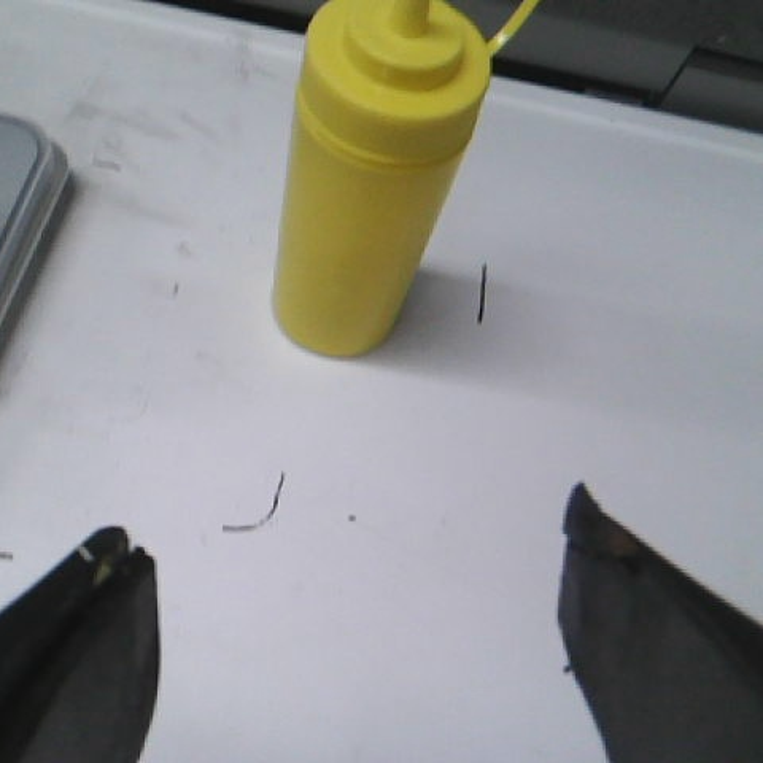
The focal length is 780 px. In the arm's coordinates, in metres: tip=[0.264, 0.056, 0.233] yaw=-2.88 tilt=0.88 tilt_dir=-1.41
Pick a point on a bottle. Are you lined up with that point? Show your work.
Bottle: at (395, 70)
Where the gripper would land if it went straight down: (295, 722)
Gap right in the image ≈ 0.019 m
Gap up in the image ≈ 0.161 m
Image right, in the arm's axes = (cos(yaw), sin(yaw)) = (cos(-2.88), sin(-2.88)) = (-0.966, -0.259)
Image up, in the arm's axes = (-sin(yaw), cos(yaw)) = (0.259, -0.966)
Move = gap right × image right + gap up × image up = 0.019 × (-0.966, -0.259) + 0.161 × (0.259, -0.966) = (0.023, -0.160) m
Target = tip + move = (0.264, 0.056) + (0.023, -0.160) = (0.287, -0.104) m
Distance to move = √(0.023² + (-0.160)²) = 0.162 m
Lined up (within 0.02 m)? 0.162 ≥ 0.02, so no
